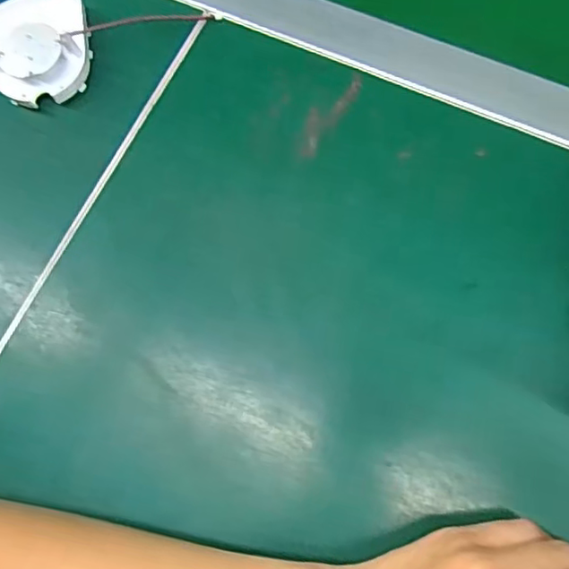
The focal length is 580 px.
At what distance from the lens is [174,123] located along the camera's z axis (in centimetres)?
36.2

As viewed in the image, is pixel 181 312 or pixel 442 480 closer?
pixel 442 480

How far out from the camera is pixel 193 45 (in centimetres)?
37.9

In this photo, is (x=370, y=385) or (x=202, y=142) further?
(x=202, y=142)

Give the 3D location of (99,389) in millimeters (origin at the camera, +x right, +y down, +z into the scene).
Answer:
(-100, 57, 327)

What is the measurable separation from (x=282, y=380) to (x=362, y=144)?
0.484ft

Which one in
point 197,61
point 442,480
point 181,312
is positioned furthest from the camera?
point 197,61

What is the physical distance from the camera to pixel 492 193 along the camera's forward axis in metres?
0.33

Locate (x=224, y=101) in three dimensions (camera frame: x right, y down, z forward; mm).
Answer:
(-37, -114, 361)

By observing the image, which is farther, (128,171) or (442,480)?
(128,171)

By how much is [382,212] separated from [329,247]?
37mm

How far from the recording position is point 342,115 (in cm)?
35.5

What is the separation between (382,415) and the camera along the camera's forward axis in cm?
30.8

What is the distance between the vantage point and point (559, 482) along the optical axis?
29.0 centimetres

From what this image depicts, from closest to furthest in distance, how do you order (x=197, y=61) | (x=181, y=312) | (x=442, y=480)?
1. (x=442, y=480)
2. (x=181, y=312)
3. (x=197, y=61)

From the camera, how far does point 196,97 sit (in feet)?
1.20

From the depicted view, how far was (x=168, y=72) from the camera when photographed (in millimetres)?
375

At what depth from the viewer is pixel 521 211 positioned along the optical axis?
329 mm

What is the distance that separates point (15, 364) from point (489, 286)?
0.876 feet

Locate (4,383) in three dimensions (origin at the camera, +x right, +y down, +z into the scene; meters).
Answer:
(-0.153, 0.054, 0.333)

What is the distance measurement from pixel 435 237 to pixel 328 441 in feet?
0.42

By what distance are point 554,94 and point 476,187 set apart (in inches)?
3.35

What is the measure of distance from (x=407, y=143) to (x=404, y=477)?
7.44 inches
